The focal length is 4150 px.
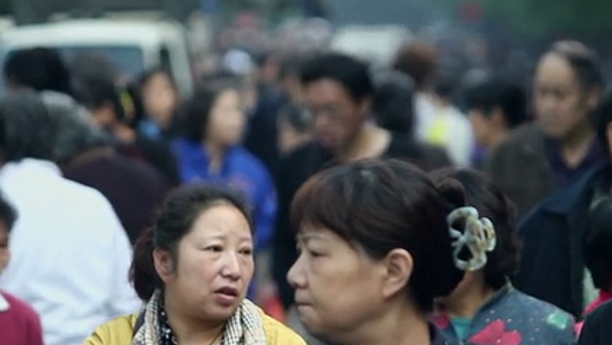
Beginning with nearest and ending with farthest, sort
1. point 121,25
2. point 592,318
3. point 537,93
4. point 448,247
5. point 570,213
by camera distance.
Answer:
point 448,247 → point 592,318 → point 570,213 → point 537,93 → point 121,25

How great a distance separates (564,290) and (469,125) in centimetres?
1978

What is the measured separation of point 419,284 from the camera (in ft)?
28.4

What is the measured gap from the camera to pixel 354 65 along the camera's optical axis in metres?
19.4

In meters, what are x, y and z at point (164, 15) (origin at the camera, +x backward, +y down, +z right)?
(-58.75, -2.23, -2.00)

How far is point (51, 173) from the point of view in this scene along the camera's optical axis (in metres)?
16.9

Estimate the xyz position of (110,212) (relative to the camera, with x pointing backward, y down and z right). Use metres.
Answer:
(-16.54, 0.16, -0.78)

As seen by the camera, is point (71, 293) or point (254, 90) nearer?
point (71, 293)

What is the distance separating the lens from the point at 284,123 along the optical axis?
3582 cm

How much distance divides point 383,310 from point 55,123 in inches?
402

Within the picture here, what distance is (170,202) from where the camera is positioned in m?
12.4

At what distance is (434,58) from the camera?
33.8 metres

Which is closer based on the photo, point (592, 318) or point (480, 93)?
point (592, 318)

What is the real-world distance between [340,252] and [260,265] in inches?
898

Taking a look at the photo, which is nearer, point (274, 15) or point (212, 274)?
point (212, 274)

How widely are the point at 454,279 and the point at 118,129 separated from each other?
14.5m

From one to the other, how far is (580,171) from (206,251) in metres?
5.98

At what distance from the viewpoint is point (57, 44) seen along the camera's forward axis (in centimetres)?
3976

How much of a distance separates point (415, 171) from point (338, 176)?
0.17 m

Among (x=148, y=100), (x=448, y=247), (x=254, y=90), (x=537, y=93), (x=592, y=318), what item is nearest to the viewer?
(x=448, y=247)

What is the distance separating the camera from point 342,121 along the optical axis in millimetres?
19144

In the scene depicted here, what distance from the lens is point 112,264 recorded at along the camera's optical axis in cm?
1616

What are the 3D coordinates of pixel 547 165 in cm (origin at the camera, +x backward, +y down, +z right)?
(-1911, -3, 111)
